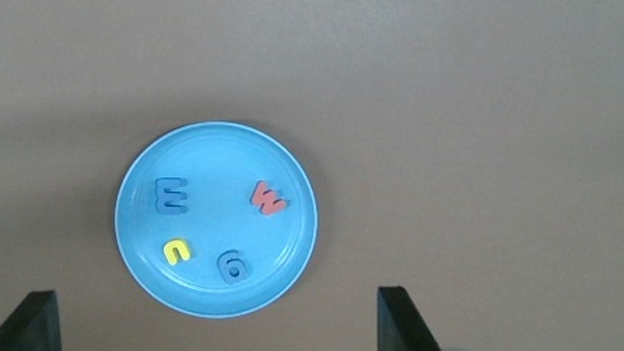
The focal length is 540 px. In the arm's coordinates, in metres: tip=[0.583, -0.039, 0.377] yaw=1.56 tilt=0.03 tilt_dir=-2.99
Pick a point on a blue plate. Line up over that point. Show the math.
Blue plate: pixel (216, 207)
Spot straight below the gripper: (242, 129)
Offset right in the image ~ -0.028 m
Offset up in the image ~ -0.082 m
Image right, in the arm's axes = (cos(yaw), sin(yaw)) = (cos(1.56), sin(1.56)) = (0.011, 1.000)
Image up, in the arm's axes = (-sin(yaw), cos(yaw)) = (-1.000, 0.011)
Move = offset right * image right + offset up * image up = -0.028 * (0.011, 1.000) + (-0.082) * (-1.000, 0.011) = (0.082, -0.029) m
Goal = tip + move = (0.583, -0.039) + (0.082, -0.029) = (0.665, -0.068) m
Length of the move = sqrt(0.082**2 + (-0.029)**2) = 0.087 m
Already lined up (within 0.02 m)? 0.087 >= 0.02, so no
